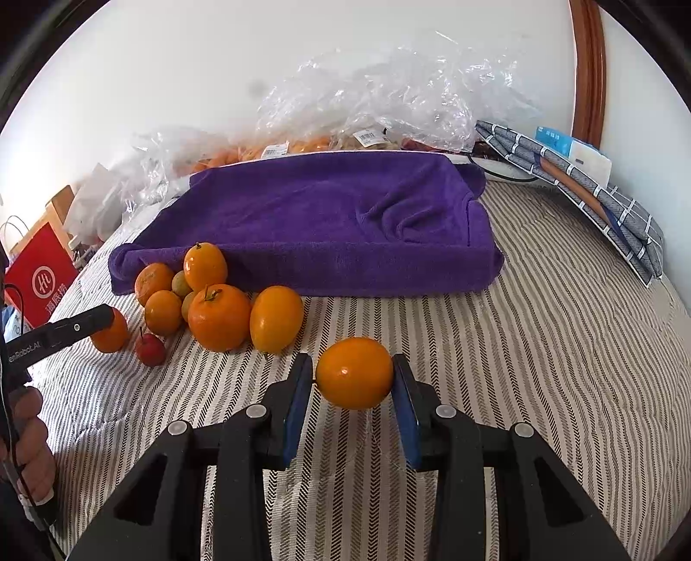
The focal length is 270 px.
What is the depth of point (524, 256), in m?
0.197
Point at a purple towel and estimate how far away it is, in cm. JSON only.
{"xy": [363, 222], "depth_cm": 22.5}
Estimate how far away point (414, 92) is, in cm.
31.9
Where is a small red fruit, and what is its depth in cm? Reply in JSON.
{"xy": [150, 347], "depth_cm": 14.2}
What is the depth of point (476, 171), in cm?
27.0
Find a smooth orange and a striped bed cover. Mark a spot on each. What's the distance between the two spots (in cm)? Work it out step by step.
Smooth orange: at (356, 369), depth ≈ 9.8 cm
Striped bed cover: at (567, 345), depth ≈ 13.3 cm
Difference in the image plane ≈ 14.4 cm
Depth difference = 13.3 − 9.8 = 3.5 cm
Total distance = √(difference in the image plane² + depth difference²) = √(14.4² + 3.5²) = 14.8 cm
